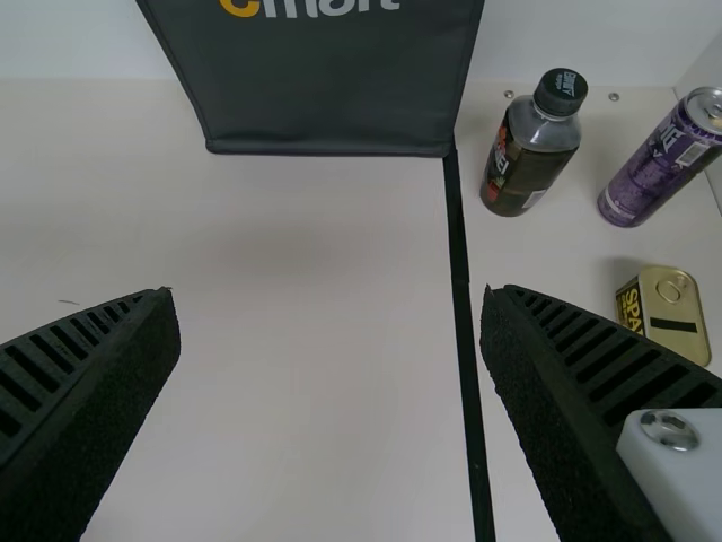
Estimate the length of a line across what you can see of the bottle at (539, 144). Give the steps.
Actual size: about 7.0 cm
Opposite edges: (500, 129), (571, 156)
Apparent size = sqrt((571 - 500)^2 + (156 - 129)^2) = 76 px
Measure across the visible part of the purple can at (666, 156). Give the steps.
Actual size: about 5.3 cm
Opposite edges: (647, 139), (690, 177)
Apparent size = sqrt((690 - 647)^2 + (177 - 139)^2) = 57 px
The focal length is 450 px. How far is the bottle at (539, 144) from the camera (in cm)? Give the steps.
Distance from the camera = focal length * actual size / apparent size = 450 * 7.0 / 76 = 41.4 cm
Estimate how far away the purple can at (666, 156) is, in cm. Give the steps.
Distance from the camera = focal length * actual size / apparent size = 450 * 5.3 / 57 = 41.8 cm
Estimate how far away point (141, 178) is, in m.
0.526
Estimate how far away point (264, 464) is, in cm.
39.7
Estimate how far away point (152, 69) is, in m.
0.583
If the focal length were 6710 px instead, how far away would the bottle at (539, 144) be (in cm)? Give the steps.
Distance from the camera = focal length * actual size / apparent size = 6710 * 7.0 / 76 = 618.0 cm
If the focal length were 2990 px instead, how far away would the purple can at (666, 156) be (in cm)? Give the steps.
Distance from the camera = focal length * actual size / apparent size = 2990 * 5.3 / 57 = 278.0 cm
